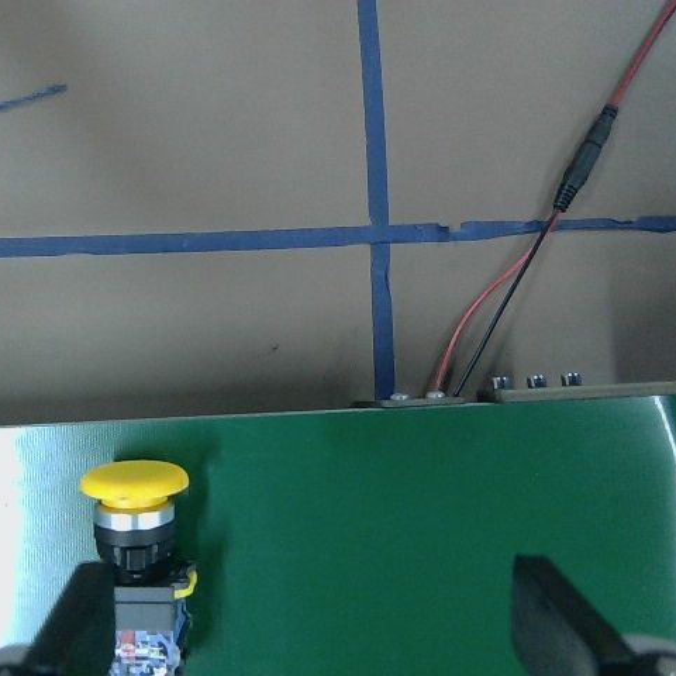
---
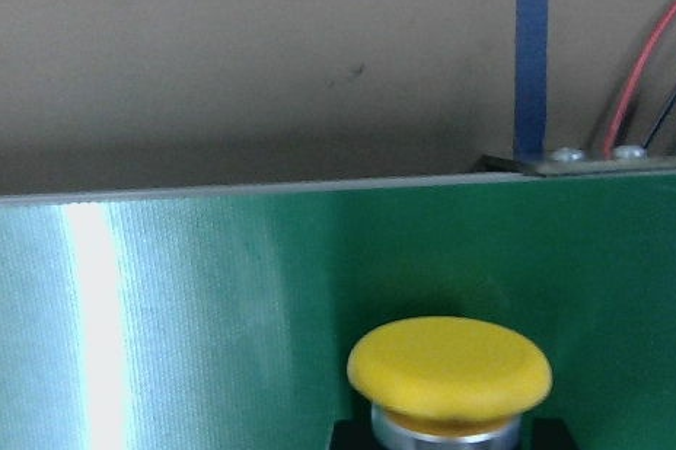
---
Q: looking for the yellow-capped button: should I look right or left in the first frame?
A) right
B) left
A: B
